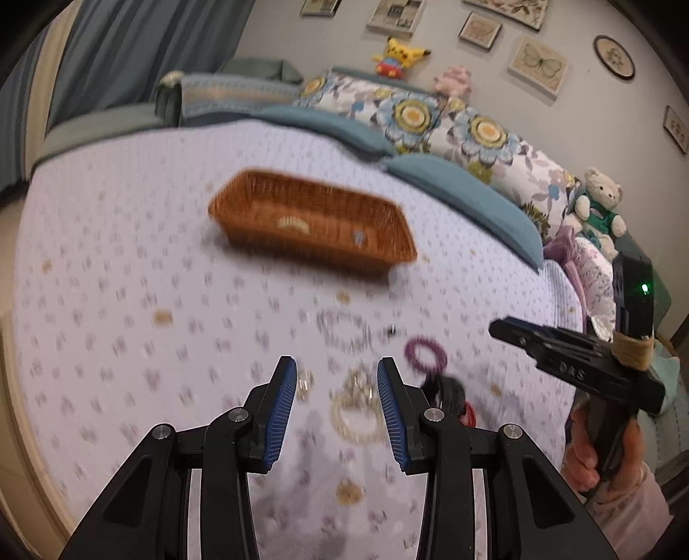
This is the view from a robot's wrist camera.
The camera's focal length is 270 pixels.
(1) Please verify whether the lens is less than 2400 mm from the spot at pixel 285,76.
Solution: Yes.
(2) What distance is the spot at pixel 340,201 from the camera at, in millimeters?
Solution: The distance between the lens and the spot at pixel 340,201 is 458 mm.
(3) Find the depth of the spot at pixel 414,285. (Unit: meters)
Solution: Measured from the camera, the spot at pixel 414,285 is 0.407 m away.
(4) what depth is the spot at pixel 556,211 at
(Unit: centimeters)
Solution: The spot at pixel 556,211 lies at roughly 73.6 cm from the camera.
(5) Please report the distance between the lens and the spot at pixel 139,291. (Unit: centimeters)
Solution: The camera sees the spot at pixel 139,291 at a depth of 22.9 cm.
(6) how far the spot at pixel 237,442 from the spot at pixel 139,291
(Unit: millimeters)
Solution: Measured point to point, the spot at pixel 237,442 and the spot at pixel 139,291 are 251 mm apart.
